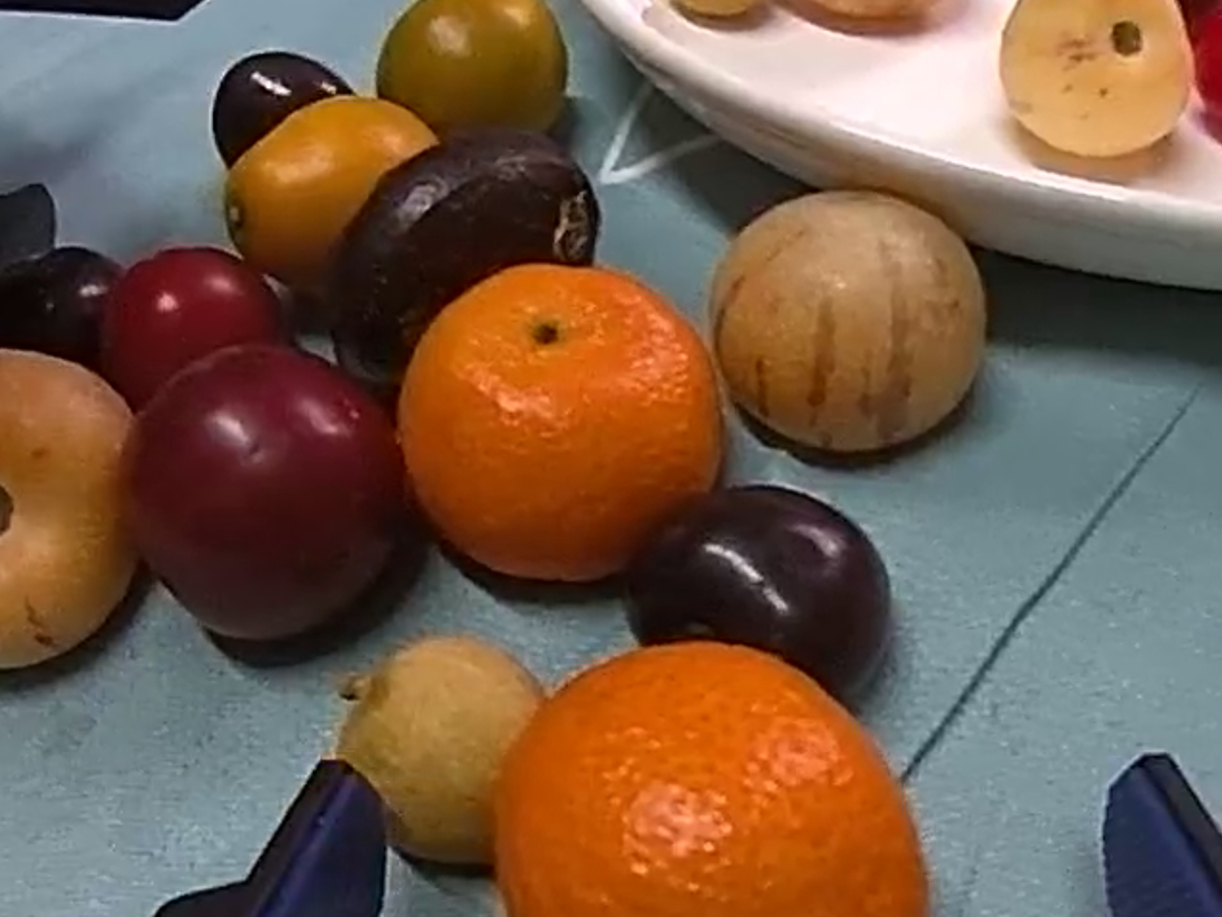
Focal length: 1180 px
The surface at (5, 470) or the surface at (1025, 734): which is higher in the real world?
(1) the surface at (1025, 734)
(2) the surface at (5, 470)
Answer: (2)
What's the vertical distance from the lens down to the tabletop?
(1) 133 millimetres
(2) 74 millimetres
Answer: (1)
